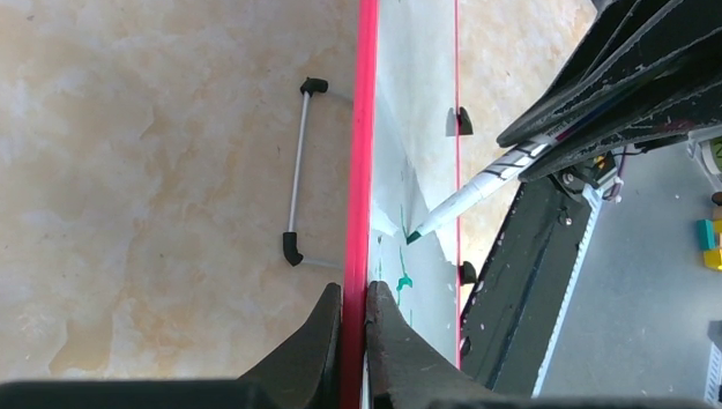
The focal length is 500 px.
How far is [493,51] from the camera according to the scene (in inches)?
23.28

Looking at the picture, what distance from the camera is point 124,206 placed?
0.314 meters

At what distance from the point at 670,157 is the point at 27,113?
0.878 m

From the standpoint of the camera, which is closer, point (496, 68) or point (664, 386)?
point (496, 68)

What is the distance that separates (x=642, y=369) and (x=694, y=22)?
0.611 meters

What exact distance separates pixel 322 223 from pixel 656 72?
27.0 cm

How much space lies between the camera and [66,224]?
29.2 centimetres

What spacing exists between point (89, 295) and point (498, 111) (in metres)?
0.452

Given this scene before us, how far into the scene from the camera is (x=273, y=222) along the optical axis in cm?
37.4

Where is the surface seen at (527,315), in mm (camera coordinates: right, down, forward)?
(175, 117, 520)

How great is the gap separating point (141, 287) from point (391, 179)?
0.208 metres

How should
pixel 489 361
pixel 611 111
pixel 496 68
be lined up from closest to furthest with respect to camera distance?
pixel 611 111 → pixel 489 361 → pixel 496 68

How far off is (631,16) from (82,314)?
1.026 ft

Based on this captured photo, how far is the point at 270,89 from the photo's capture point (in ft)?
1.302

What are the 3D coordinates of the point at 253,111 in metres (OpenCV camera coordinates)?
(-0.082, -0.070, 0.383)

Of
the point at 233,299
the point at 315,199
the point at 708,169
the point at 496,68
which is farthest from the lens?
the point at 708,169

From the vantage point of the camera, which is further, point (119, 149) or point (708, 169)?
point (708, 169)

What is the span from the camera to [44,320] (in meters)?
0.275

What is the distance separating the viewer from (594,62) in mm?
201

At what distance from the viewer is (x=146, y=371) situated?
0.982 feet

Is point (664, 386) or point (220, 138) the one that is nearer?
point (220, 138)

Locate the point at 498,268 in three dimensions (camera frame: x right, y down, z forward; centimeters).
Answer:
(14.1, 6.6, 51.4)

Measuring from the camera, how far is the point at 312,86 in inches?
16.37
